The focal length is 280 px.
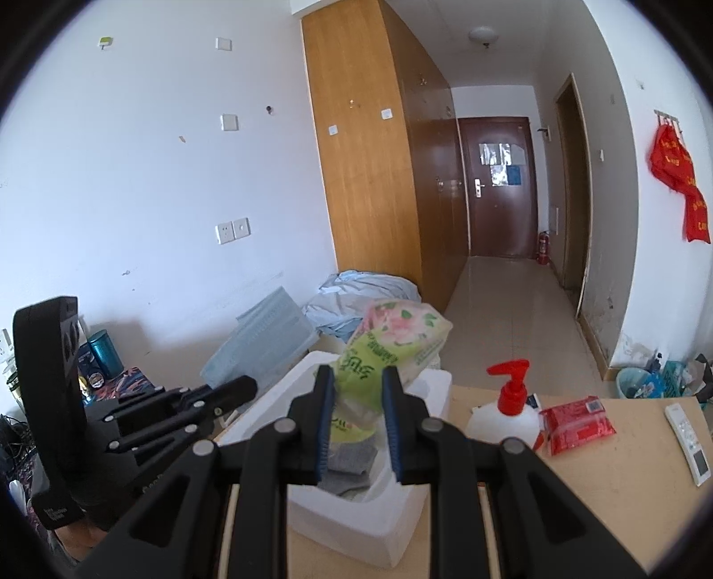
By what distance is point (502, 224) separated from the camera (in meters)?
3.349

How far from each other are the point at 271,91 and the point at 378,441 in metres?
1.648

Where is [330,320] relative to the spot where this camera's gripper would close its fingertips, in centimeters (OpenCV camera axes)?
(-13.5, 5.2, 125.1)

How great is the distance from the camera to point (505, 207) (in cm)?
323.2

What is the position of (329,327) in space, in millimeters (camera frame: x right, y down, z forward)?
(-144, 122, 1397)

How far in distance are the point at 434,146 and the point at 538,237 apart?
2.377 metres

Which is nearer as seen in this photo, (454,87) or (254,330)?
(254,330)

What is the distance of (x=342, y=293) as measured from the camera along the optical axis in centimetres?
160.6

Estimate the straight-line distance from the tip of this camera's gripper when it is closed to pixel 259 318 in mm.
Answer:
95

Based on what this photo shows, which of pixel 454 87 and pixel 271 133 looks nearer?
pixel 271 133

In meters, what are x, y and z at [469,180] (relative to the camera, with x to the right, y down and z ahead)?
(1.561, -1.723, 3.314)

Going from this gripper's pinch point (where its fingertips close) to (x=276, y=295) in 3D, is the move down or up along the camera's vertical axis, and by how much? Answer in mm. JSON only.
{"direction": "up", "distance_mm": 42}

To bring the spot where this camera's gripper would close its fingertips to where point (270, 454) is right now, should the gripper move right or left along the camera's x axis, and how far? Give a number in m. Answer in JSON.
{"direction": "left", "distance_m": 0.025}

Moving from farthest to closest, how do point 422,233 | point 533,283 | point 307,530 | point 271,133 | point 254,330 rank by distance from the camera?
point 533,283
point 422,233
point 271,133
point 307,530
point 254,330

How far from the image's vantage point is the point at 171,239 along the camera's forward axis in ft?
2.797

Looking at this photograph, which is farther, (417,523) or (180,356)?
(180,356)

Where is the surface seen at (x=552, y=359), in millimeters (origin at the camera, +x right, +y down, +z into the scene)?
(1300, 371, 1450)

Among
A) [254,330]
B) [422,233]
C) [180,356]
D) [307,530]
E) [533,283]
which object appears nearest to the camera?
[254,330]

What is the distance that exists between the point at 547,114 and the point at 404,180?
8.423ft

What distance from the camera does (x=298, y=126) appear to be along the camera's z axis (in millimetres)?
1356

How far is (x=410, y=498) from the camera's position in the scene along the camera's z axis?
0.153 m

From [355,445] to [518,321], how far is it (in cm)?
212.0

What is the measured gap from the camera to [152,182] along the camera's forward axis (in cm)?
73.3

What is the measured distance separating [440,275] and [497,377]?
92.8 centimetres

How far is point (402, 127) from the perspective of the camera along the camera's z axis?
126.6 centimetres

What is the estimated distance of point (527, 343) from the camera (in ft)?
5.484

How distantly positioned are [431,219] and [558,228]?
2.012 m
